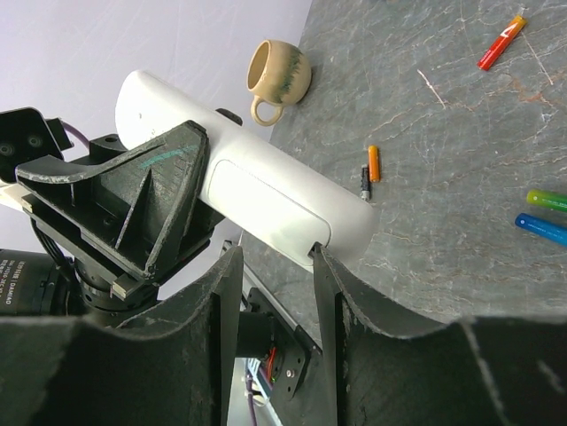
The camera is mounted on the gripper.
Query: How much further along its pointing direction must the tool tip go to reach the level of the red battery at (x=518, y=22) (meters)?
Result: 0.206 m
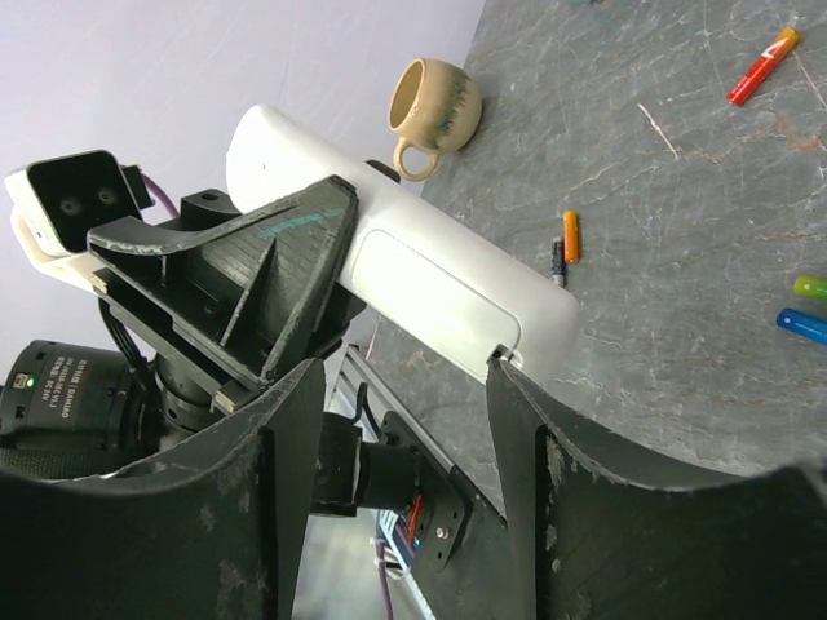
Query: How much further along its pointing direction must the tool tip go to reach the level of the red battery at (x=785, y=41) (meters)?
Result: 0.208 m
